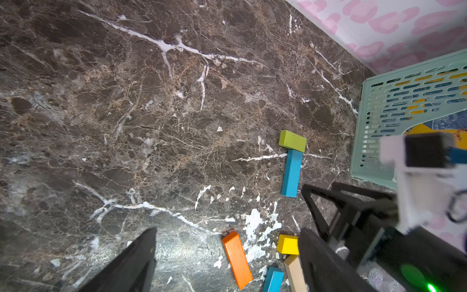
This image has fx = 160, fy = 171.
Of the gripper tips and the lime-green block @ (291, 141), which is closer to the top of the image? The lime-green block @ (291, 141) is closer to the top edge than the gripper tips.
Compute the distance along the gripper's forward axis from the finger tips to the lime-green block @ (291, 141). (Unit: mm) The lime-green block @ (291, 141) is 238 millimetres ahead.
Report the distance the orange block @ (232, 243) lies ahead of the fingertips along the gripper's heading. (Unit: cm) Approximately 11.9 centimetres.
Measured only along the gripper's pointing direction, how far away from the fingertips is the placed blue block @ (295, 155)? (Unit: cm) 23.2 centimetres or so.
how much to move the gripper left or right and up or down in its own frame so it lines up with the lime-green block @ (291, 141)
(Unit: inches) The sideways and vertical offset from the gripper's axis to the lime-green block @ (291, 141) is 5.0 inches right and 2.1 inches down.
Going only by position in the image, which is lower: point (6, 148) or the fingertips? The fingertips are lower in the image.
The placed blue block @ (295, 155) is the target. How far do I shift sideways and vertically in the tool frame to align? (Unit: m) The gripper should go 0.141 metres right and 0.082 metres down.
